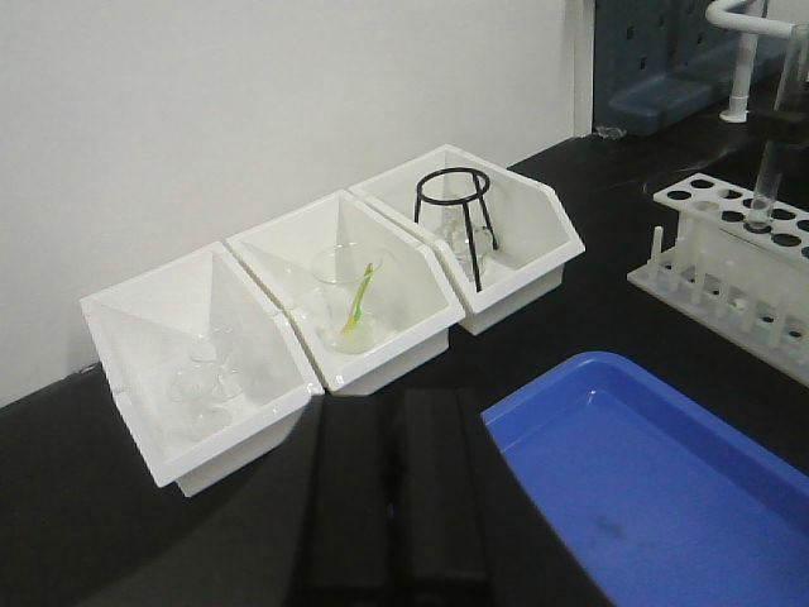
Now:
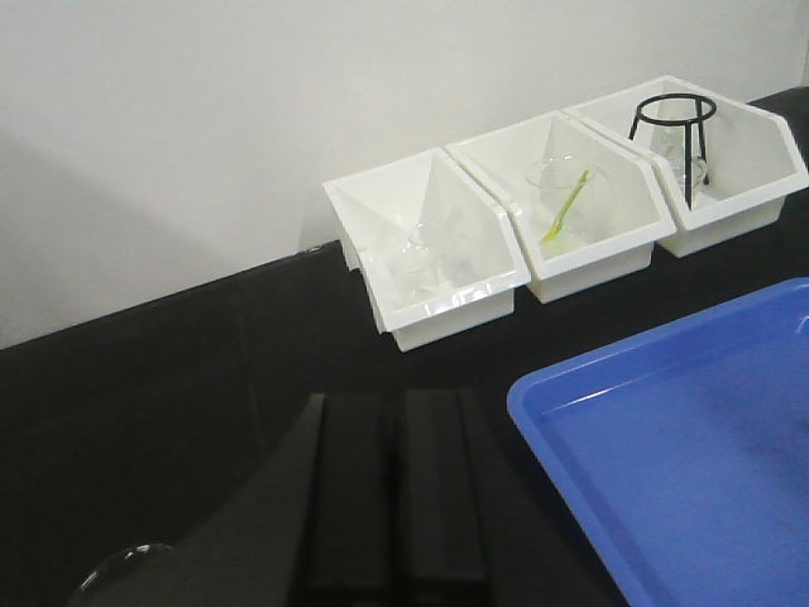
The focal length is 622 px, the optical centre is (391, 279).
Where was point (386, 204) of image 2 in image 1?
[164, 311]
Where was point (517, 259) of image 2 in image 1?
[306, 372]
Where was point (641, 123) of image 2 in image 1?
[422, 203]
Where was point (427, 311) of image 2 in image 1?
[208, 453]
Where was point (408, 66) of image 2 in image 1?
[171, 157]
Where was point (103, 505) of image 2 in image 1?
out of view
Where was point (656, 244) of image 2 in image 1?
[451, 327]
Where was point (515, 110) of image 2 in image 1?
[302, 189]
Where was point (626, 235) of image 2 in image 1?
[418, 328]
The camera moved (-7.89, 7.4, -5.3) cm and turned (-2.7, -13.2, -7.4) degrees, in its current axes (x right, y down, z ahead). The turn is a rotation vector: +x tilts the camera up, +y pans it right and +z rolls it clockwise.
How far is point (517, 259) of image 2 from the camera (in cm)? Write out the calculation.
In image 1: (306, 372)
Lens distortion: small
Corrected for the turn = (306, 372) rotated by (2.7, 13.2, 7.4) degrees = (440, 339)
Shift in y = 339 − 259 = 80 px
Pixels from centre = 339 − 279 = 60 px
Depth = (focal length × move down − pixels from centre × move ahead) / shift = (622 × 7.4 − 60 × (-5.3)) / 80 = (4602.8 − (-318)) / 80 = 4920.8 / 80 = 61.5 cm
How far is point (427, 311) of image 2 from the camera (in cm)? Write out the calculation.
In image 1: (208, 453)
Lens distortion: small
Corrected for the turn = (208, 453) rotated by (2.7, 13.2, 7.4) degrees = (339, 400)
Shift in y = 400 − 311 = 89 px
Pixels from centre = 400 − 279 = 121 px
Depth = (focal length × move down − pixels from centre × move ahead) / shift = (622 × 7.4 − 121 × (-5.3)) / 89 = (4602.8 − (-641.3)) / 89 = 5244.1 / 89 = 58.9 cm
